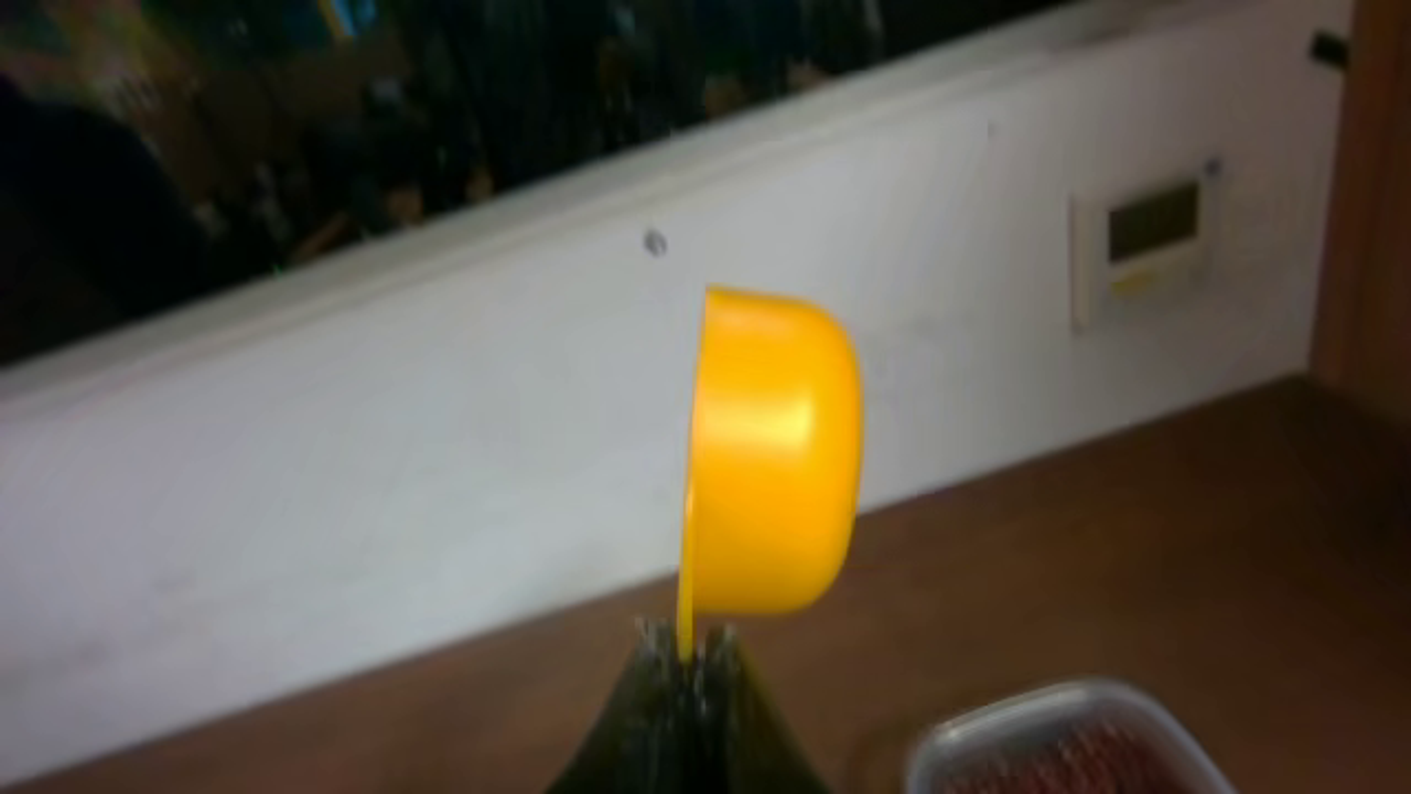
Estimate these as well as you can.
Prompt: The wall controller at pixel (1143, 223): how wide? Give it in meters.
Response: That'd be about 0.127 meters.

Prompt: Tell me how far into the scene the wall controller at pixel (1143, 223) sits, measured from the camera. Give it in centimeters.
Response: Maybe 59.9 centimeters.

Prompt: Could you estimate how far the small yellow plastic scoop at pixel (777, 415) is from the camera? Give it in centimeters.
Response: Depth: 9.1 centimeters.

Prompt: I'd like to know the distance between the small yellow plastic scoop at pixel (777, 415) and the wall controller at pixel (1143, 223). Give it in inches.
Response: Looks like 25.3 inches.

